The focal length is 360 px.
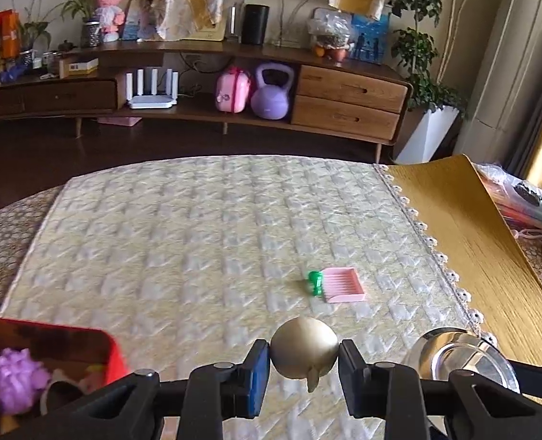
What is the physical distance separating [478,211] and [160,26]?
164.5cm

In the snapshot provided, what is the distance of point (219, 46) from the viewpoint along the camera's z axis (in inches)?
61.28

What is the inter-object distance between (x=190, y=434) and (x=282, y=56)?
65.77 inches

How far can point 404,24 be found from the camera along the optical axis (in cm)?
154.3

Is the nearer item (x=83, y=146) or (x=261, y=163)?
(x=261, y=163)

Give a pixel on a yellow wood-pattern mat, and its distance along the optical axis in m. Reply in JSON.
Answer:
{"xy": [475, 239], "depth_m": 0.496}

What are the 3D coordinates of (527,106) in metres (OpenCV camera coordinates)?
(1.227, -0.601, 1.374)

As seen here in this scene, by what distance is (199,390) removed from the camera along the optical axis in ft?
0.266

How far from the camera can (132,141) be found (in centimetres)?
168.7

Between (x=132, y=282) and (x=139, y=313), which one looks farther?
(x=132, y=282)

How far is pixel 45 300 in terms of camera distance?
0.311m

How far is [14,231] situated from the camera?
0.392m

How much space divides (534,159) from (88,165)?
2041 millimetres

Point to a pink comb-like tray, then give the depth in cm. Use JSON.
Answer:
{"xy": [342, 284], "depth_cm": 37.8}

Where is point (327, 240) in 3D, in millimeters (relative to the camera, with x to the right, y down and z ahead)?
(70, 25, 443)

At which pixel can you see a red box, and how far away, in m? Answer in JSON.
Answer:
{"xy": [26, 342], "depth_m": 0.232}

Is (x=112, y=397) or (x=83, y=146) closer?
(x=112, y=397)

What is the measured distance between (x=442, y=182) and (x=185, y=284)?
0.482 meters

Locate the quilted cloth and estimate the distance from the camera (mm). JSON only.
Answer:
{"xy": [186, 249], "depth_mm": 398}

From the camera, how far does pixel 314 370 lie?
12.9 cm

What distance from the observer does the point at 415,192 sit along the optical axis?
0.583 m
